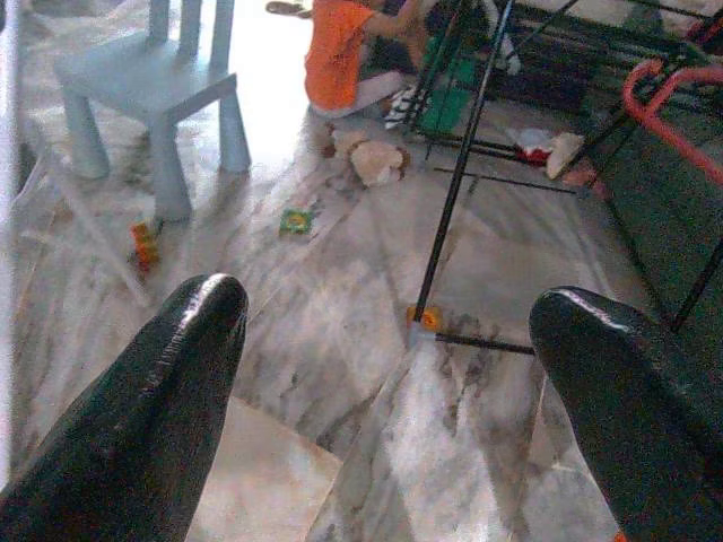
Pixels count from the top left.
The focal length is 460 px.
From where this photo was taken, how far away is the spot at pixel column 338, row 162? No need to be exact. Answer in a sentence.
In this image, the depth of the spot at pixel column 338, row 162 is roughly 131cm.
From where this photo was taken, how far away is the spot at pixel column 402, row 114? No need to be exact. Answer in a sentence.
In this image, the depth of the spot at pixel column 402, row 114 is roughly 134cm.
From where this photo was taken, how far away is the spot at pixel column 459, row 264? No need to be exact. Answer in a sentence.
In this image, the depth of the spot at pixel column 459, row 264 is roughly 112cm.
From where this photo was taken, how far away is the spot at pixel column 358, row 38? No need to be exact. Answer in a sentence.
In this image, the depth of the spot at pixel column 358, row 38 is roughly 124cm.
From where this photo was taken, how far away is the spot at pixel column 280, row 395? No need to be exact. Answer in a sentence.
In this image, the depth of the spot at pixel column 280, row 395 is roughly 83cm.
